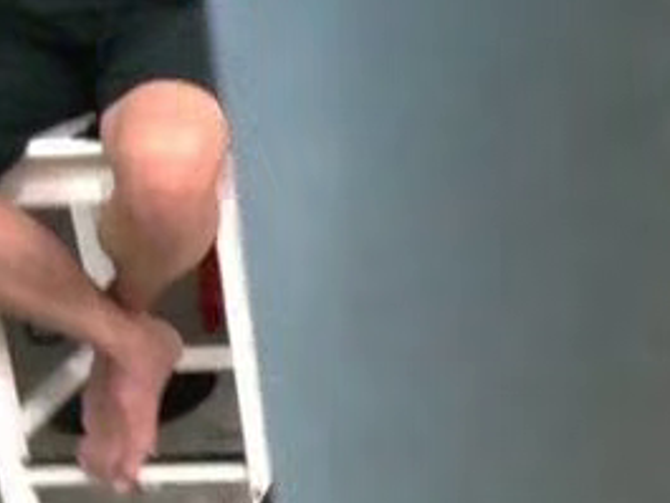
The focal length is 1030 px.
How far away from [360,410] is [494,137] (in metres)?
0.017

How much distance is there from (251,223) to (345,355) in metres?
0.010

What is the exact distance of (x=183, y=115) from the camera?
1.043m

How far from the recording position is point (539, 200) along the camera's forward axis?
4.7 centimetres

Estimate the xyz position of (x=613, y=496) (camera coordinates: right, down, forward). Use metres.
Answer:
(0.013, 0.012, 0.047)

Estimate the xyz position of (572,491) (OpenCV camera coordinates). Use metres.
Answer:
(0.012, 0.012, 0.048)

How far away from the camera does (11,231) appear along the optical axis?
1097mm

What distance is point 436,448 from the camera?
0.169 feet

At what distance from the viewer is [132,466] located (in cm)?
122.3

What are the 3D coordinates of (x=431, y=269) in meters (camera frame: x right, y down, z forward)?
(0.005, 0.001, 0.050)

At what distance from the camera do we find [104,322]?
119.1 centimetres

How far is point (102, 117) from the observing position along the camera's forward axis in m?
1.087

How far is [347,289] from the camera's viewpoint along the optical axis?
5.3cm

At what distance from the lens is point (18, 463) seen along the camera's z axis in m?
1.244
